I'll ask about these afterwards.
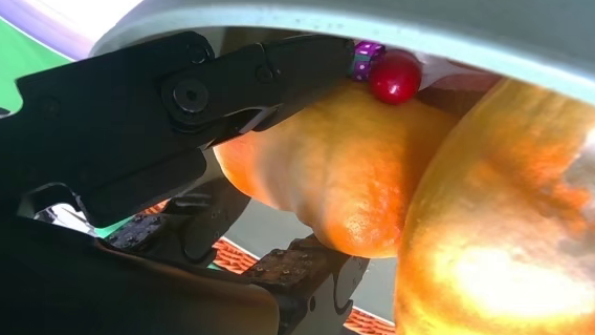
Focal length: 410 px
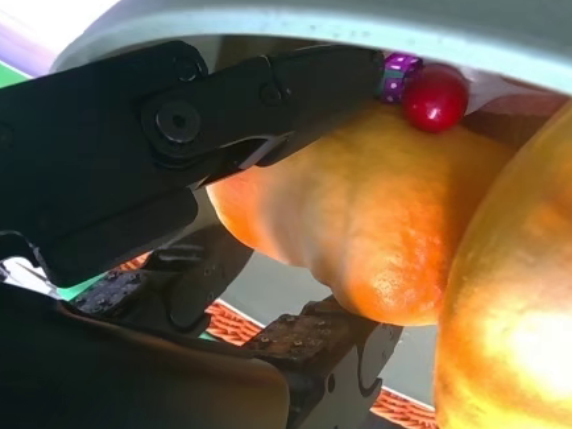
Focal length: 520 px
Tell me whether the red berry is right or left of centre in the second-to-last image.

Right.

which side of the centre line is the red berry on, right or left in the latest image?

Right.

